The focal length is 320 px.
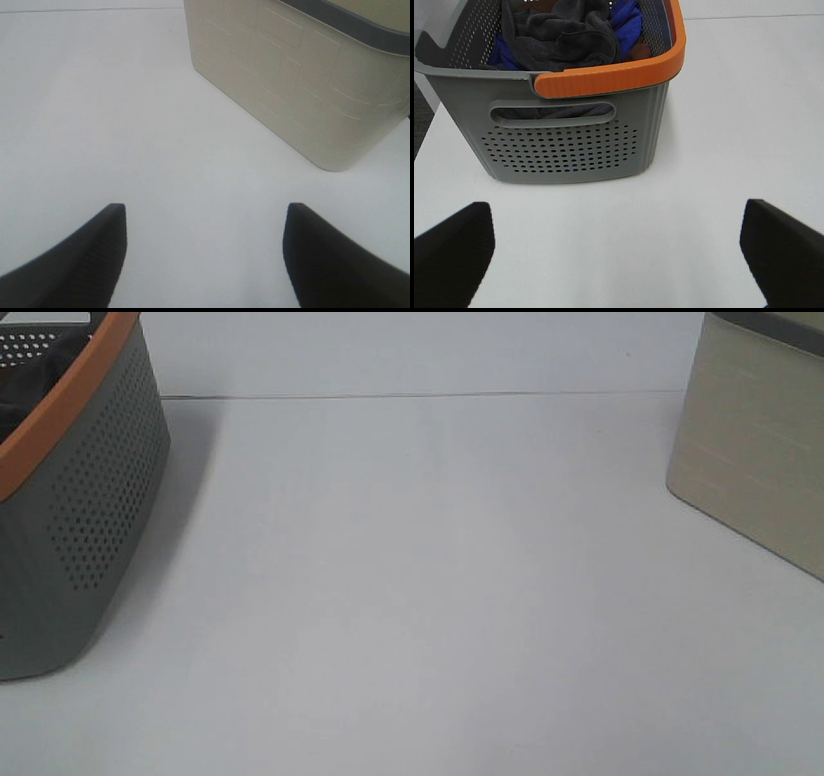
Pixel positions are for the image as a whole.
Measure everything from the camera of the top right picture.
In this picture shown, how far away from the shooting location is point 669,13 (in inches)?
13.62

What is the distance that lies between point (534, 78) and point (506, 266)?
21.4 cm

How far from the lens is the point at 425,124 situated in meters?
1.425

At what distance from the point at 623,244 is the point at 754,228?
272mm

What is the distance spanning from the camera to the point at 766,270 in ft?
0.346

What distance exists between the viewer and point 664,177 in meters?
0.428

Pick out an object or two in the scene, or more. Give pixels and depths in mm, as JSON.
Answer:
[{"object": "towel", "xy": [561, 36], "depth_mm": 476}, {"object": "grey perforated basket", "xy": [568, 141], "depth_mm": 345}, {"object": "blue cloth", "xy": [628, 23], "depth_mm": 535}]

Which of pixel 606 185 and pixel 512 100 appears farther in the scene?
pixel 606 185

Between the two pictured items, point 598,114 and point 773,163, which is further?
point 773,163

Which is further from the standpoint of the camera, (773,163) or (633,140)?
(773,163)

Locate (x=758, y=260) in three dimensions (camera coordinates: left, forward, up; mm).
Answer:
(-49, 110, -42)

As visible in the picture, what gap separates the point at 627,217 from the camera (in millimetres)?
389

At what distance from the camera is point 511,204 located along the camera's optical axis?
0.402 metres

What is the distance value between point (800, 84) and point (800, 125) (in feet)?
0.340

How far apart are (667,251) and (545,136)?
0.617ft

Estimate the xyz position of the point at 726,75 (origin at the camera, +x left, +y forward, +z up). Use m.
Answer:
(-0.197, 0.574, 0.115)

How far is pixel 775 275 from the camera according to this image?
0.100m

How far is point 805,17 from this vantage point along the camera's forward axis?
71.6cm
